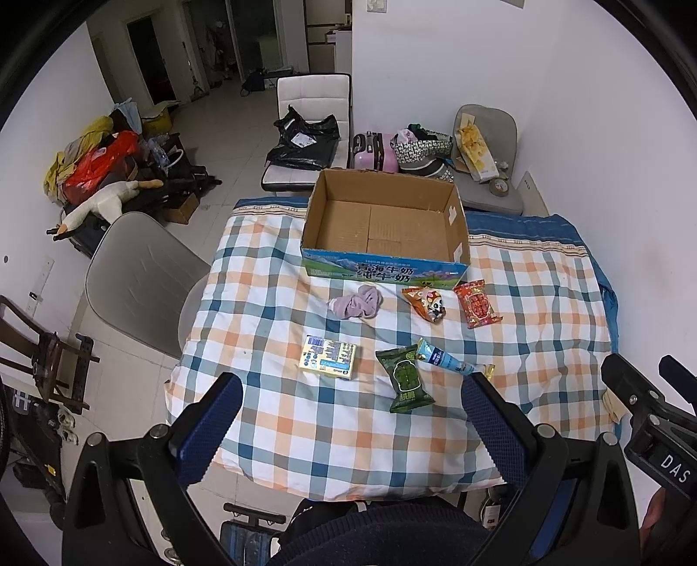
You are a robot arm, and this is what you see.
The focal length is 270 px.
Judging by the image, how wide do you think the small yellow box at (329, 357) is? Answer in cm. 6.1
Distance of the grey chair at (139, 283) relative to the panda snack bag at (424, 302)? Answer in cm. 82.4
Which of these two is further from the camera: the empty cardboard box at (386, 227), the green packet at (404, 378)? empty cardboard box
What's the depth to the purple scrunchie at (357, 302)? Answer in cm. 50.9
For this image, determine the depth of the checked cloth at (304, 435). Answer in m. 0.414
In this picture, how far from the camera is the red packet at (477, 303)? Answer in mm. 527
